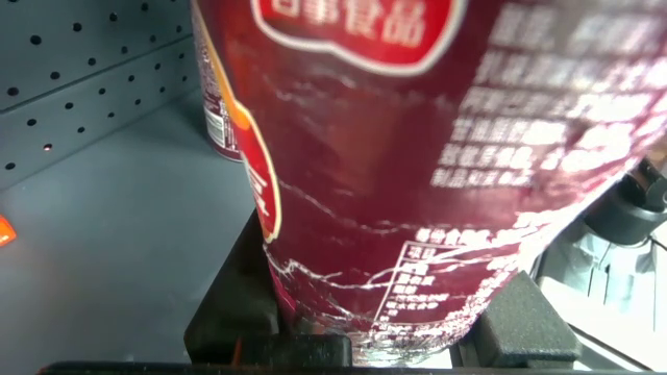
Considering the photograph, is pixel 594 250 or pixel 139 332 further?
pixel 594 250

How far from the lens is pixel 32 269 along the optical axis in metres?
0.185

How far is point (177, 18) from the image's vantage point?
0.865 feet

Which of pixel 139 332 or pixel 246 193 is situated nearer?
pixel 139 332

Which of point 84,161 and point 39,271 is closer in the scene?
point 39,271

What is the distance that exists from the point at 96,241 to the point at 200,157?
94mm

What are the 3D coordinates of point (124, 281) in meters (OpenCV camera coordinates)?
(-0.120, 0.052, 0.195)

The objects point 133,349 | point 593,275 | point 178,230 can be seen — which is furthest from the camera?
point 593,275

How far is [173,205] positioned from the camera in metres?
0.235

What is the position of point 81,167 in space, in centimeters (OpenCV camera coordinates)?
(-17.3, -1.7, 23.2)

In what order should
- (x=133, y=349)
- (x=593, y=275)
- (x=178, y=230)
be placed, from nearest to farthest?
(x=133, y=349), (x=178, y=230), (x=593, y=275)

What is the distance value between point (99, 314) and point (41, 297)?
0.100 ft

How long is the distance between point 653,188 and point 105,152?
0.558 metres

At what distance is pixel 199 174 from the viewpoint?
25.8cm

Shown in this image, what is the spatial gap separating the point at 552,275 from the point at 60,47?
1.655ft

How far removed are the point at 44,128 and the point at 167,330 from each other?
15.0cm

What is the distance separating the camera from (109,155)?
0.244m

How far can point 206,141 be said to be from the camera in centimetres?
28.2

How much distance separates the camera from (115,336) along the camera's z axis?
178mm

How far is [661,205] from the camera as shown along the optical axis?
1.298 ft

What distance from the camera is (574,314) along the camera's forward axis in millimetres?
374

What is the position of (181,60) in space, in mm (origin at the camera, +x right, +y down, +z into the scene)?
(-128, -112, 288)

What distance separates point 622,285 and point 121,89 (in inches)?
22.28
